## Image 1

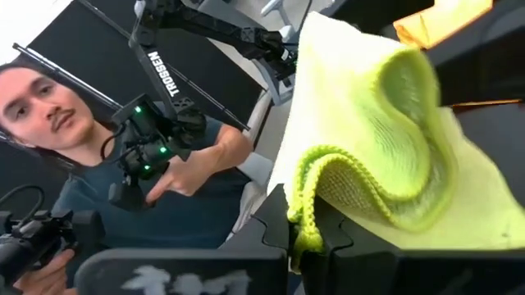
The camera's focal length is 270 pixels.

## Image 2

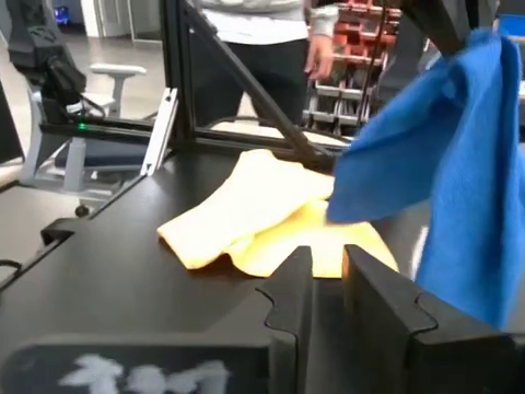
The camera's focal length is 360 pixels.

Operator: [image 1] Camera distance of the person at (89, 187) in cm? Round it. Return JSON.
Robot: {"answer_cm": 72}
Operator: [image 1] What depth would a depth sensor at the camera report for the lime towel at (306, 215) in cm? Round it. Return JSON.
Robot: {"answer_cm": 8}
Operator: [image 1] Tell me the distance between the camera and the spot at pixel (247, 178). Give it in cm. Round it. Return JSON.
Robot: {"answer_cm": 97}
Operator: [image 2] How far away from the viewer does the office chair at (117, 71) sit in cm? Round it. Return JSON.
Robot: {"answer_cm": 169}
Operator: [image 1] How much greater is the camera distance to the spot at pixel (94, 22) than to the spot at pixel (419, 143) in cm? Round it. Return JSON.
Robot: {"answer_cm": 162}
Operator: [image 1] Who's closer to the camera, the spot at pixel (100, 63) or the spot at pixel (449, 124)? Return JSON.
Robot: {"answer": "spot at pixel (449, 124)"}
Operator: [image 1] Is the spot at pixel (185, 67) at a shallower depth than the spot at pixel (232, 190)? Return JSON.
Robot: {"answer": false}
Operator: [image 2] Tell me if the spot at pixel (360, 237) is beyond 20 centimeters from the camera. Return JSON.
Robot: {"answer": true}
